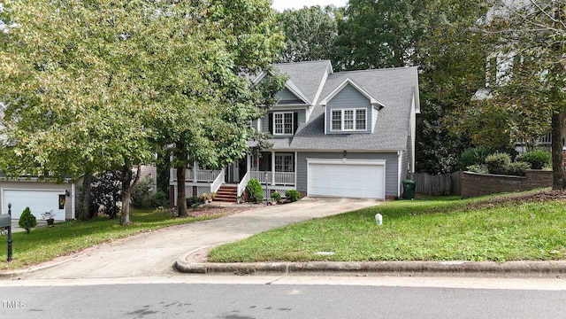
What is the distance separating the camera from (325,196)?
24.5 m

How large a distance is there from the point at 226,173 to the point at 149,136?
1359 centimetres

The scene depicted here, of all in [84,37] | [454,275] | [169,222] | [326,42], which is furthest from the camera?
[326,42]

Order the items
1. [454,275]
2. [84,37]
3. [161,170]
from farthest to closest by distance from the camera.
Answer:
[161,170] > [84,37] > [454,275]

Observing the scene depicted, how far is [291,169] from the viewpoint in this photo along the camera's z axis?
26125 millimetres

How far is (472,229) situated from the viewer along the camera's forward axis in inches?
345

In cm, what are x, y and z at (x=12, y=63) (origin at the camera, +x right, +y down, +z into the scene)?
(-746, -265, 1163)

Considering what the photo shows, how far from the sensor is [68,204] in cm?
2728

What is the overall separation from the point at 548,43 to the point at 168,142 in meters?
12.9

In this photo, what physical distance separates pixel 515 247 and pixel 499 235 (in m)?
0.85

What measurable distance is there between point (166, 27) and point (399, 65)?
28.4m

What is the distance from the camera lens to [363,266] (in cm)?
720

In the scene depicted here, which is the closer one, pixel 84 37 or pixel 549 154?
pixel 84 37

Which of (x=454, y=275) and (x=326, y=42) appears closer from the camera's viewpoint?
(x=454, y=275)

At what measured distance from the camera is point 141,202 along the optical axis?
28.2 metres

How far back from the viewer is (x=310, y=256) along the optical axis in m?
7.81

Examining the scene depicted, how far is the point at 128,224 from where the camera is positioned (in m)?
16.8

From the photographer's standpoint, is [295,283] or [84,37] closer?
[295,283]

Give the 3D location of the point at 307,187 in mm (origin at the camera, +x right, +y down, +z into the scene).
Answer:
(1440, 1649, 24922)

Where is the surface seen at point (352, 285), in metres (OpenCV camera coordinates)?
(1.09, 1.98, 6.62)

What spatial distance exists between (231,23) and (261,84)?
14.5 ft

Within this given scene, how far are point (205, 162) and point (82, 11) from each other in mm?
6970

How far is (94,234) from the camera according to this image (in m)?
14.5
